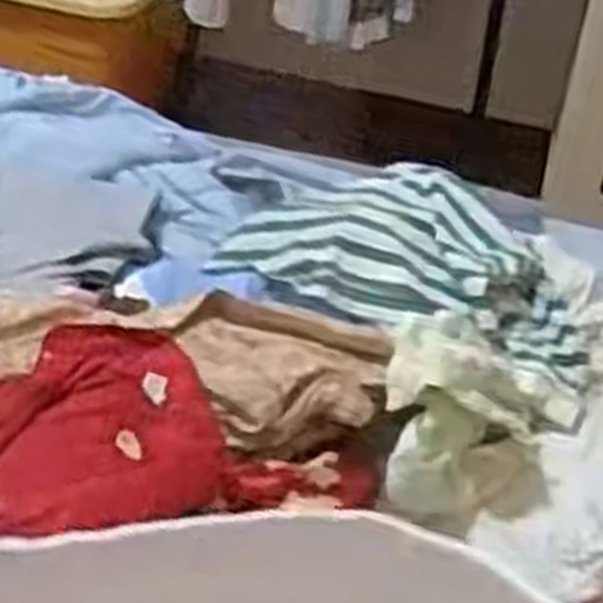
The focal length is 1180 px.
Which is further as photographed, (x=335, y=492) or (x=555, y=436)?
(x=555, y=436)

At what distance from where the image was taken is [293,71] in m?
2.271

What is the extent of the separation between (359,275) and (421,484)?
10.88 inches

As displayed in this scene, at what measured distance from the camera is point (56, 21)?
93.51 inches

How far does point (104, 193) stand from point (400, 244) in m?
0.362

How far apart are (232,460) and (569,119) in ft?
4.946

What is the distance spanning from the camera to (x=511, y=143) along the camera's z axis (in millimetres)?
2417

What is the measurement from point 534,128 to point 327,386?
5.306 ft

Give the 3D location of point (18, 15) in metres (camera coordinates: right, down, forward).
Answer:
(-0.569, -0.575, 2.352)

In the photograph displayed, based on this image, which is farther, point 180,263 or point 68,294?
point 180,263

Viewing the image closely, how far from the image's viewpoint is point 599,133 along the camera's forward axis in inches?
87.48

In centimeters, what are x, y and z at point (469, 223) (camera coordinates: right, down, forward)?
(17.5, -8.1, 121.8)

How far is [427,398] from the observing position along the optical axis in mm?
943

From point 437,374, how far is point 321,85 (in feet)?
4.657

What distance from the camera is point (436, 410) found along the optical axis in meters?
0.941

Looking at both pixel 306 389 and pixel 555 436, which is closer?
pixel 306 389

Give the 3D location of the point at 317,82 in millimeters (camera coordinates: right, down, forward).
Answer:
(31, -428, 2273)

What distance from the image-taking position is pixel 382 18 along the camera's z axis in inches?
86.08

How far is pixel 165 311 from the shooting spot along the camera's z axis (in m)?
1.022

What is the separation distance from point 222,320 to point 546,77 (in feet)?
5.093

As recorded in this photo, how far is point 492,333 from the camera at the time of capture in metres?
1.098

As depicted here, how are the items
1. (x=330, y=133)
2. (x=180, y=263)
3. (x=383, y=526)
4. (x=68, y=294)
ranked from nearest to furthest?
1. (x=383, y=526)
2. (x=68, y=294)
3. (x=180, y=263)
4. (x=330, y=133)

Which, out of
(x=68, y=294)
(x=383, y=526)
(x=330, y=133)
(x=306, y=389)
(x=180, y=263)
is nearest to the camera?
(x=383, y=526)
